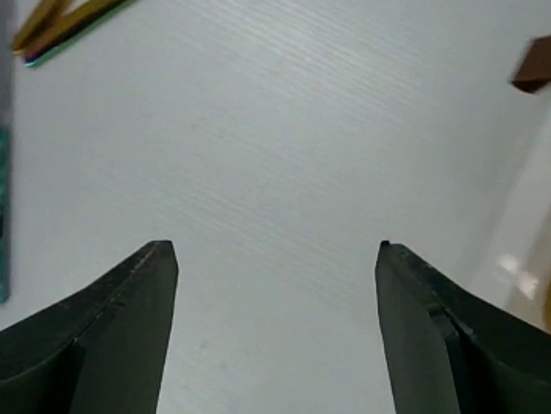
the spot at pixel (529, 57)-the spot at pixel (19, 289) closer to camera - the spot at pixel (529, 57)
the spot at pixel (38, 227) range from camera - 399 millimetres
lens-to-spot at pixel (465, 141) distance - 354 millimetres
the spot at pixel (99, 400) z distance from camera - 94 millimetres
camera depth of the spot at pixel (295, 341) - 365 millimetres
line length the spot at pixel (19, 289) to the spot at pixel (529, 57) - 329 millimetres
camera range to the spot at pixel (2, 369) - 74 millimetres
